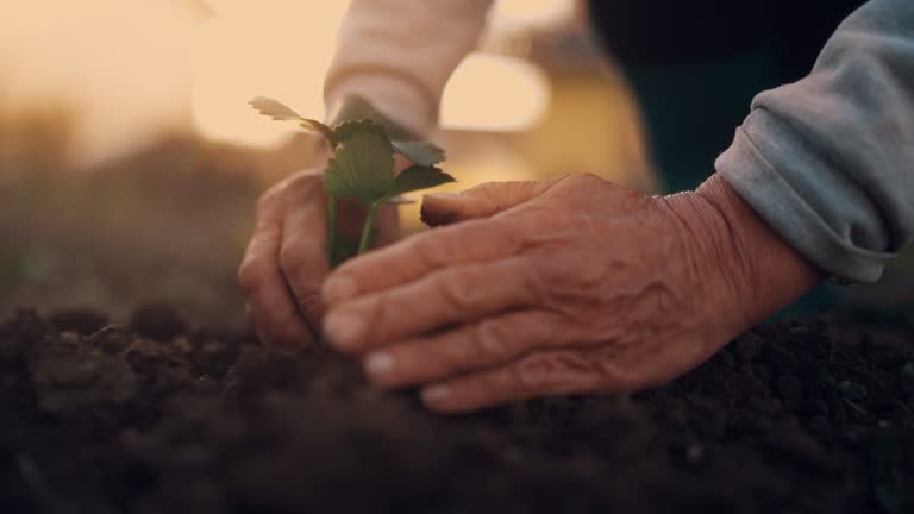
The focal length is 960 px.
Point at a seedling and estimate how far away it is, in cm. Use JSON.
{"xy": [363, 168], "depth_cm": 38.8}
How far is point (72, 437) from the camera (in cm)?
33.5
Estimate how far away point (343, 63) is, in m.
0.555
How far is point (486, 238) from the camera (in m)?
0.364
